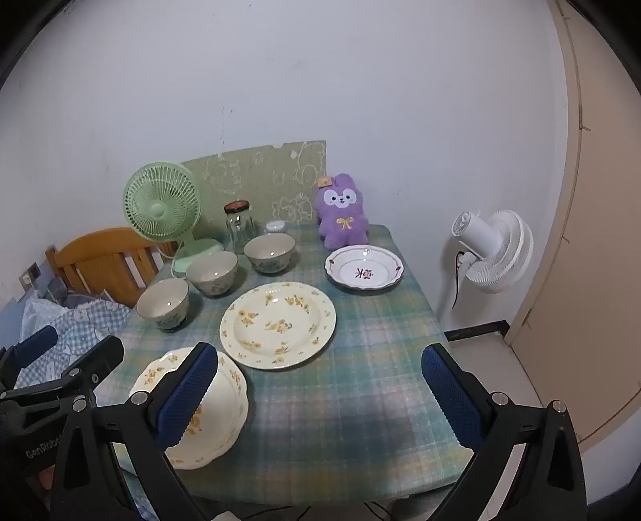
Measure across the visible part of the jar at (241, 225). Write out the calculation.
Real size: about 7.3 cm
Edge pixels: (227, 229), (253, 223)
Size in pixels = sqrt((253 - 227)^2 + (229 - 223)^2) = 27 px
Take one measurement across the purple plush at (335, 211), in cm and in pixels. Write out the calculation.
Real size: about 12.4 cm
Edge pixels: (318, 215), (362, 207)
Size in pixels = sqrt((362 - 318)^2 + (215 - 207)^2) = 45 px
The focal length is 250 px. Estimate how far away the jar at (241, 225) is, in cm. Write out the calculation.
Depth = focal length * real size / size in pixels = 250 * 7.3 / 27 = 67.6 cm
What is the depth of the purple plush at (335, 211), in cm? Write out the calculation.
Depth = focal length * real size / size in pixels = 250 * 12.4 / 45 = 68.9 cm
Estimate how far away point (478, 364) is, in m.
1.055
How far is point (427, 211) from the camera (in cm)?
76.8
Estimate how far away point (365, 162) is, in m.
0.676
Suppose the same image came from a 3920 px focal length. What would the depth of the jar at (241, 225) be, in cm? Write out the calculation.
Depth = focal length * real size / size in pixels = 3920 * 7.3 / 27 = 1059.9 cm
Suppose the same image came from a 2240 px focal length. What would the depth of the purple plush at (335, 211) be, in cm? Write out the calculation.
Depth = focal length * real size / size in pixels = 2240 * 12.4 / 45 = 617.2 cm
